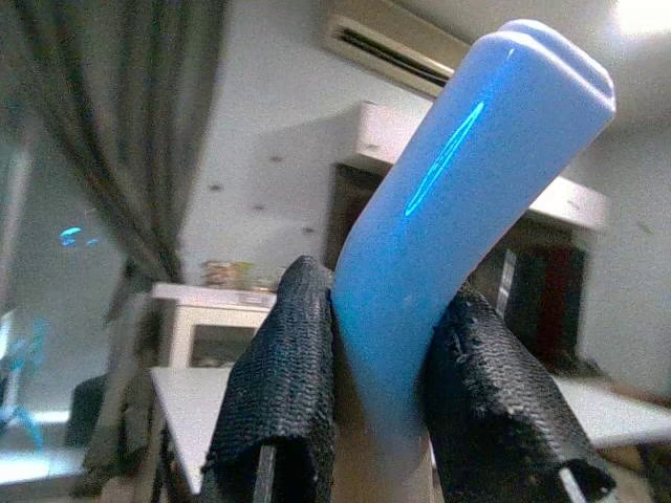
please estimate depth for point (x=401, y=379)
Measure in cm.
7.5cm
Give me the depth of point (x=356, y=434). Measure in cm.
8.0cm
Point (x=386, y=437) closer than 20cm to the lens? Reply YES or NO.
YES
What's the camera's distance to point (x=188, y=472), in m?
0.629m
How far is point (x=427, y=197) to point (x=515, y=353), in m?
0.028m
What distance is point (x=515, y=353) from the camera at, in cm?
6.4cm
